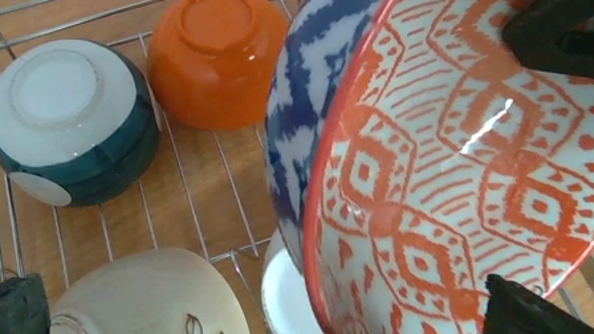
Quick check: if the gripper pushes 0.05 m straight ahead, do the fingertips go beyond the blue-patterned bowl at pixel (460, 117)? no
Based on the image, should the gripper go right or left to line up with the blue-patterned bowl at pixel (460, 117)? right
